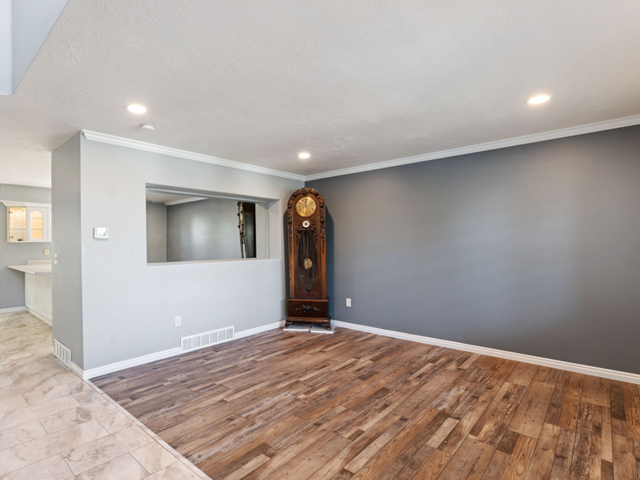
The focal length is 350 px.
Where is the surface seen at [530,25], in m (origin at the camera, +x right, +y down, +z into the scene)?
(1.02, -1.04, 1.79)

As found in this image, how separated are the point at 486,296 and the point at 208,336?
10.4ft

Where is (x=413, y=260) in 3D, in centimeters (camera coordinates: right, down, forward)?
(114, 26, 442)

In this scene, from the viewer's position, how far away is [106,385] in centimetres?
287

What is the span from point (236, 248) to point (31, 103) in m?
3.74

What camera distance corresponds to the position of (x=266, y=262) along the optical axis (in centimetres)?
483

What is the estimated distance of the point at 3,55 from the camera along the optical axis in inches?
87.2

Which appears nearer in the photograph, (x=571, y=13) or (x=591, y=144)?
(x=571, y=13)

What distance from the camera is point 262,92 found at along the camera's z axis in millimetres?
2389

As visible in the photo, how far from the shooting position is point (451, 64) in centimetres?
213

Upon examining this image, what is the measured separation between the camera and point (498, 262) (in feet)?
12.7

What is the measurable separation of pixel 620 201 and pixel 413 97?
7.30 ft

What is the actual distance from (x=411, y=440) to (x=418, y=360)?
1565 millimetres

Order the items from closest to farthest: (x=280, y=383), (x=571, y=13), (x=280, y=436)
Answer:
(x=571, y=13) → (x=280, y=436) → (x=280, y=383)

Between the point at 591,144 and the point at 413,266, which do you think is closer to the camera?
the point at 591,144

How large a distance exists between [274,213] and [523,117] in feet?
10.4

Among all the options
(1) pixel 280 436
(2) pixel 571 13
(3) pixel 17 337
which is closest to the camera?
(2) pixel 571 13

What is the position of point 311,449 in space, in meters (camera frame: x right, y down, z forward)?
(-0.06, 1.26, 2.06)

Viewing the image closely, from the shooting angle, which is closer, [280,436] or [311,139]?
[280,436]

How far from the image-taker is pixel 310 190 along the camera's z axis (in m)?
4.82

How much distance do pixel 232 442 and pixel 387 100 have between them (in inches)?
101

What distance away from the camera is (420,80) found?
91.6 inches

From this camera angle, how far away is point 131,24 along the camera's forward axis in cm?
158
